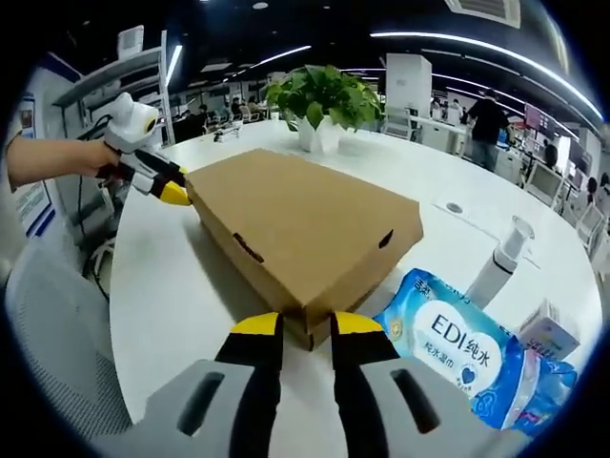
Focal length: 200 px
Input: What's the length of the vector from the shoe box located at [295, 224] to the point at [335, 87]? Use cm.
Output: 51.3 cm
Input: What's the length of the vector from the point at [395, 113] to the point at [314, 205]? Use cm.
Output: 330.5 cm
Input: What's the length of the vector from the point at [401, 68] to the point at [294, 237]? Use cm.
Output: 583.0 cm
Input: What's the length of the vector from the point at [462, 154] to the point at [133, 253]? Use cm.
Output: 320.4 cm
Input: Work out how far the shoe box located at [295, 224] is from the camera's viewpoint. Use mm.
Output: 165 mm
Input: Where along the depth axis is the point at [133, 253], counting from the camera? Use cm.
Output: 25.7 cm
